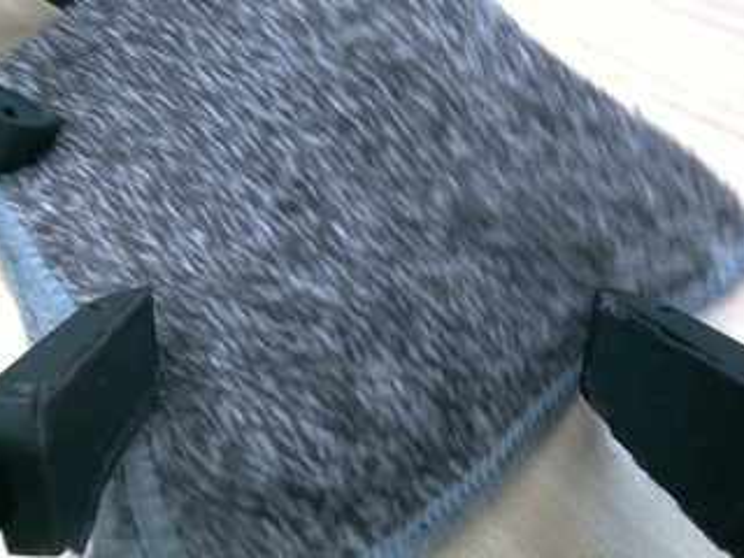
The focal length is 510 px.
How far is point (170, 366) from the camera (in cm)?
9.3
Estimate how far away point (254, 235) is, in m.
0.100
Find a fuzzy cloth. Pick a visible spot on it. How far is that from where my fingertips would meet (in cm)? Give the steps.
Where the fingertips would meet: pixel (364, 308), depth ≈ 11.2 cm
Fuzzy cloth: pixel (338, 166), depth ≈ 10.4 cm
Ahead = object depth − fingertip depth = 10.4 − 11.2 = -0.8 cm
Right of the fingertips ≈ -0.6 cm
Down from the fingertips ≈ -3.0 cm
Distance = √(ahead² + right² + down²) = √((-0.8)² + (-0.6)² + (-3.0)²) = 3.2 cm
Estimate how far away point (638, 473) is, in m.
0.094
